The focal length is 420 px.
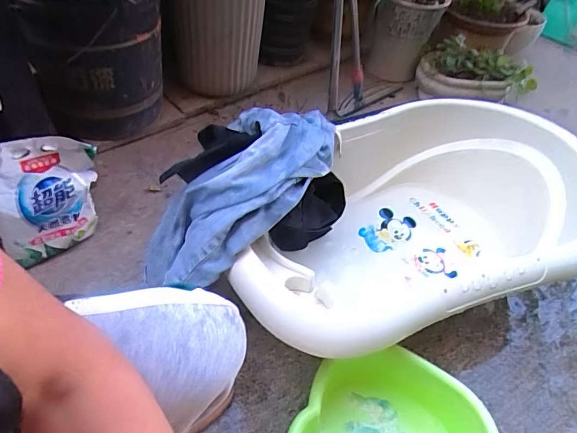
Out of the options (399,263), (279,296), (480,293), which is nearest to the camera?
(279,296)

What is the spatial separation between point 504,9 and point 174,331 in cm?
182.9

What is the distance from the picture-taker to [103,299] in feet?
1.17

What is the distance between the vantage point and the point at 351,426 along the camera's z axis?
2.404ft

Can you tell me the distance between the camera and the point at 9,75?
0.77m

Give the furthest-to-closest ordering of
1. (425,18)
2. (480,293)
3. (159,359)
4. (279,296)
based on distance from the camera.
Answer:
(425,18), (480,293), (279,296), (159,359)

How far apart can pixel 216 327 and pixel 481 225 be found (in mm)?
898

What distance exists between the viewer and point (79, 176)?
86.9 cm

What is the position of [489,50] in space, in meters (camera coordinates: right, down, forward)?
(0.708, -0.589, 1.544)

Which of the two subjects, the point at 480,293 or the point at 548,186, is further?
the point at 548,186

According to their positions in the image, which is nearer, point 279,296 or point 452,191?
point 279,296

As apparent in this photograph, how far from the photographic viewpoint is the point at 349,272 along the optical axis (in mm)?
967

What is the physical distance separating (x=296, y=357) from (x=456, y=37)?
123.2 cm

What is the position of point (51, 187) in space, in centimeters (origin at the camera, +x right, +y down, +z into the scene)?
(-48.2, -5.9, 82.9)

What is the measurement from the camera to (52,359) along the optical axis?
0.805 feet

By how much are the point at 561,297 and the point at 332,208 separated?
55.2 cm

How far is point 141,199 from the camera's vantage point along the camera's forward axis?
1.05 metres

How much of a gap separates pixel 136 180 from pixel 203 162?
491 millimetres

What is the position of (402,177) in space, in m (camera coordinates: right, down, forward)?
(0.301, -0.103, 1.145)

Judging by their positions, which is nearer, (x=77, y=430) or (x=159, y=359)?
(x=77, y=430)

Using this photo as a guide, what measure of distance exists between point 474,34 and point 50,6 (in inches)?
52.98

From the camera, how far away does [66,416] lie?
253 millimetres

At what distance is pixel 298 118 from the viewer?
0.76 m
